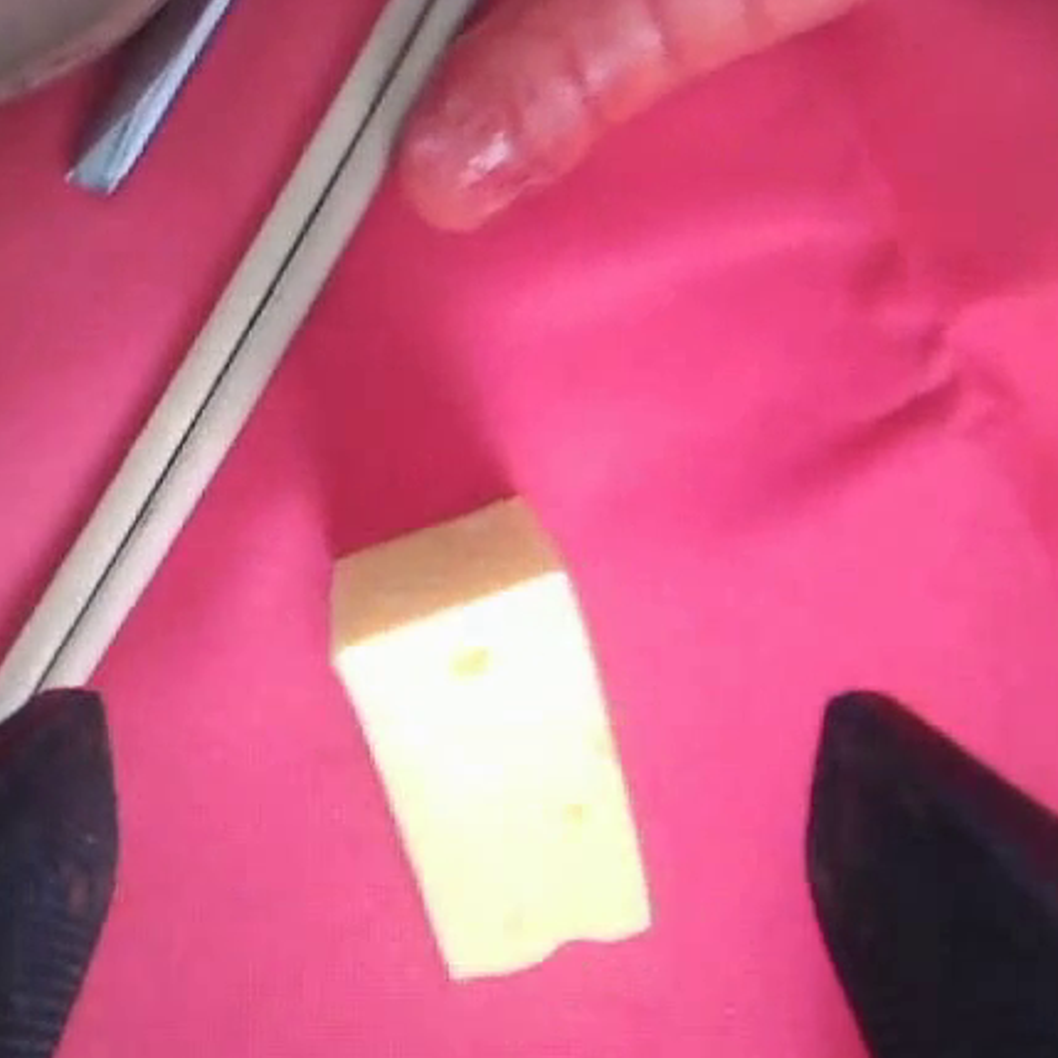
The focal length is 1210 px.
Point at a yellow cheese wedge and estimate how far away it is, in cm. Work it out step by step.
Pixel: (501, 822)
Edges: (419, 532), (567, 942)
Apparent size = √((567 - 419)² + (942 - 532)²) = 436 px
Physical size ≈ 6.5 cm
Distance = focal length · physical size / apparent size = 1210 · 6.5 / 436 = 18.0 cm
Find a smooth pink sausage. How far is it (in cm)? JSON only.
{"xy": [635, 43], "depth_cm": 19.4}
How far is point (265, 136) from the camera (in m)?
0.215
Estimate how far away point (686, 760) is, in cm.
19.4
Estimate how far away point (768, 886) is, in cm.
19.0
